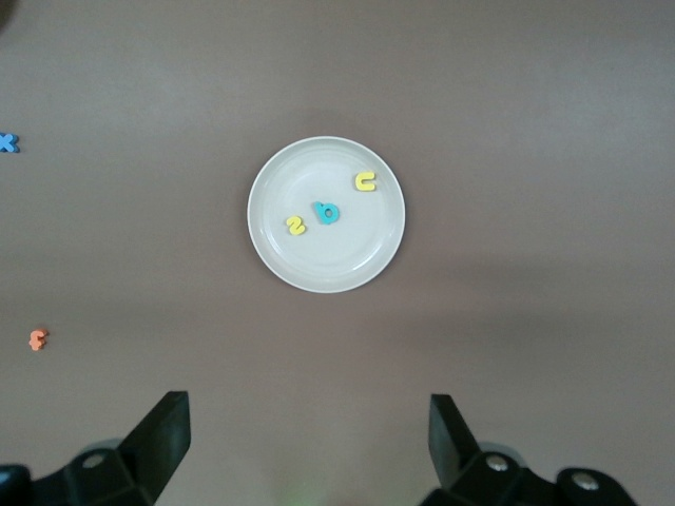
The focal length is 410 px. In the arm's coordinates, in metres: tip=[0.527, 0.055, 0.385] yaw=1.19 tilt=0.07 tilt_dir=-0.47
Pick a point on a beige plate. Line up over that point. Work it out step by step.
Beige plate: at (338, 258)
Where the gripper would land: (330, 245)
Offset right in the image ≈ 0.009 m
Offset up in the image ≈ -0.018 m
Image right, in the arm's axes = (cos(yaw), sin(yaw)) = (cos(1.19), sin(1.19)) = (0.372, 0.928)
Image up, in the arm's axes = (-sin(yaw), cos(yaw)) = (-0.928, 0.372)
Move = offset right × image right + offset up × image up = 0.009 × (0.372, 0.928) + (-0.018) × (-0.928, 0.372) = (0.020, 0.002) m
New position = tip + move = (0.527, 0.055) + (0.020, 0.002) = (0.547, 0.057) m
Length of the move = √(0.020² + 0.002²) = 0.02010 m
Lined up before moving (within 0.02 m)? 0.02010 ≥ 0.02, so no
